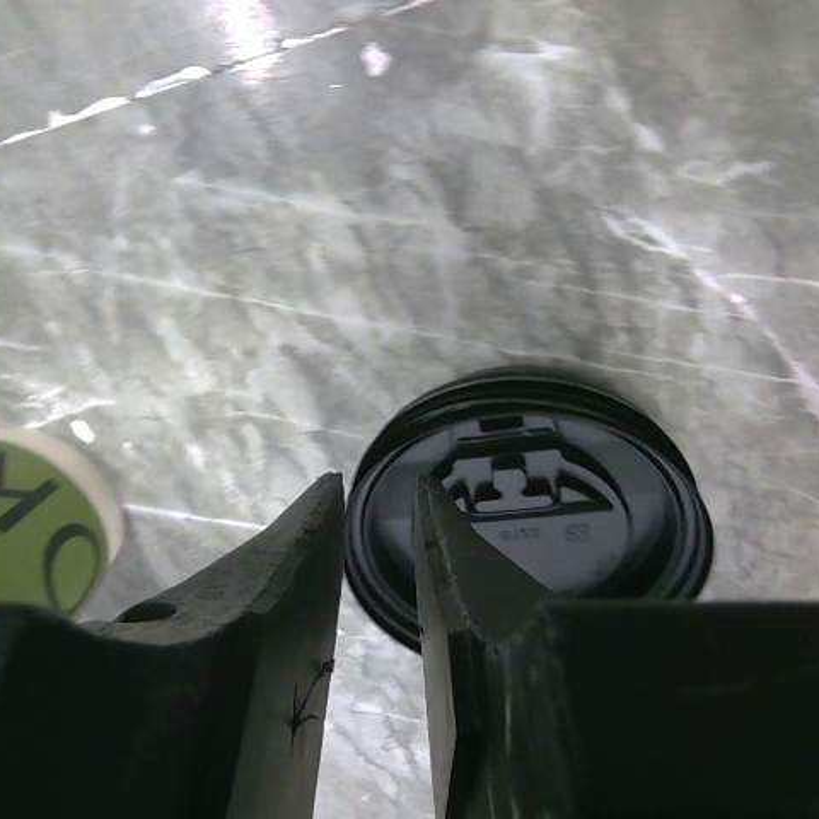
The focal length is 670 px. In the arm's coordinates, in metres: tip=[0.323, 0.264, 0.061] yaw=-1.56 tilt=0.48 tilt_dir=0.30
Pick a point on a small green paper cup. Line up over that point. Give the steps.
Small green paper cup: at (4, 516)
Going straight down, the gripper lands at: (394, 441)
Gap right in the picture ≈ -0.102 m
Gap up in the picture ≈ -0.021 m
Picture right, in the arm's axes = (cos(yaw), sin(yaw)) = (cos(-1.56), sin(-1.56)) = (0.011, -1.000)
Picture up, in the arm's axes = (-sin(yaw), cos(yaw)) = (1.000, 0.011)
Move = gap right · picture right + gap up · picture up = -0.102 · (0.011, -1.000) + (-0.021) · (1.000, 0.011) = (-0.022, 0.102) m
Target = tip + move = (0.323, 0.264) + (-0.022, 0.102) = (0.301, 0.366) m
Distance to move = √((-0.022)² + 0.102²) = 0.104 m
Lined up already (within 0.02 m)? 0.104 ≥ 0.02, so no
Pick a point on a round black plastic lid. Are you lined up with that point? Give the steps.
Round black plastic lid: at (562, 473)
Going straight down, the gripper lands at: (394, 441)
Gap right in the picture ≈ 0.042 m
Gap up in the picture ≈ -0.006 m
Picture right, in the arm's axes = (cos(yaw), sin(yaw)) = (cos(-1.56), sin(-1.56)) = (0.011, -1.000)
Picture up, in the arm's axes = (-sin(yaw), cos(yaw)) = (1.000, 0.011)
Move = gap right · picture right + gap up · picture up = 0.042 · (0.011, -1.000) + (-0.006) · (1.000, 0.011) = (-0.006, -0.042) m
Target = tip + move = (0.323, 0.264) + (-0.006, -0.042) = (0.317, 0.222) m
Distance to move = √((-0.006)² + (-0.042)²) = 0.042 m
Lined up (within 0.02 m)? 0.042 ≥ 0.02, so no
